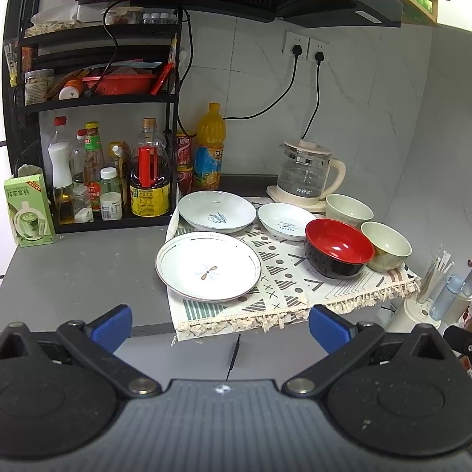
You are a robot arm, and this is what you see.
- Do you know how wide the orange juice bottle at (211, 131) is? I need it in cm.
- 7.3 centimeters
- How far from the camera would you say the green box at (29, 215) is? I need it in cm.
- 48.4 centimeters
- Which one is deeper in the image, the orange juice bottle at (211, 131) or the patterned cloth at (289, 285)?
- the orange juice bottle
